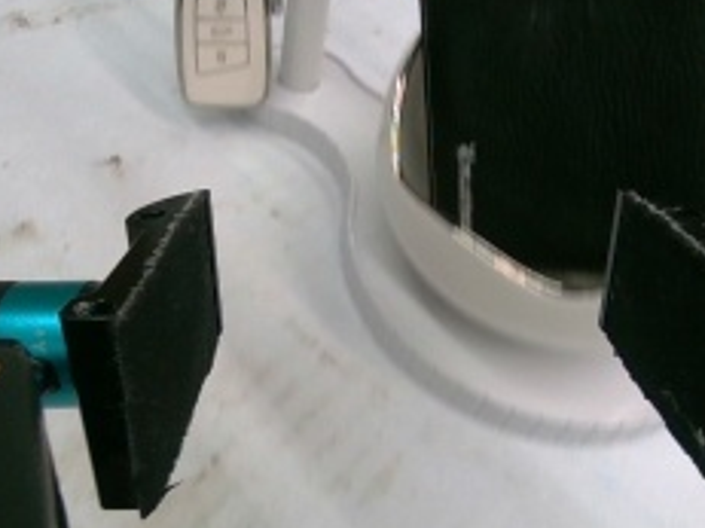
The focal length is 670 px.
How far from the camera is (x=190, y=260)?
0.328ft

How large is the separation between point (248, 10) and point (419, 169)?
11.2 centimetres

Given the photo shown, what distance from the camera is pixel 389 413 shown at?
233 millimetres

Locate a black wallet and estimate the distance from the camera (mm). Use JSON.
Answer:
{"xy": [590, 77], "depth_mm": 201}

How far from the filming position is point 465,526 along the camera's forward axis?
211 mm

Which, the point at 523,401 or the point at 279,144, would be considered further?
the point at 279,144

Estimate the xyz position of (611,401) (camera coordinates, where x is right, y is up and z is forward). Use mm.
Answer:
(93, -49, 235)

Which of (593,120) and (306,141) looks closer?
(593,120)

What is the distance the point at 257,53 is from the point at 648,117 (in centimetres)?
17.1

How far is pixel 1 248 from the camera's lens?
9.97 inches

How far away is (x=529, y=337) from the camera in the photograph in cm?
21.3

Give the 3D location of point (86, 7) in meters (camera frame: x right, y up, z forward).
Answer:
(-0.145, 0.140, 0.364)

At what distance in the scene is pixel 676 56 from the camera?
7.47 inches

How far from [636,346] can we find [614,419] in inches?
5.44

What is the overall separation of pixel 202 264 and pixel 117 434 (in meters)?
0.035

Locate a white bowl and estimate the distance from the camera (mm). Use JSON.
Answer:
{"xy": [431, 267], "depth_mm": 218}

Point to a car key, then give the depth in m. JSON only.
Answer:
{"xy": [221, 25], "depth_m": 0.285}

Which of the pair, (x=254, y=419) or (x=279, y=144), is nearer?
(x=254, y=419)

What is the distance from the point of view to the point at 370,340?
252mm

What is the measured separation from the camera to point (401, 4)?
41.8cm
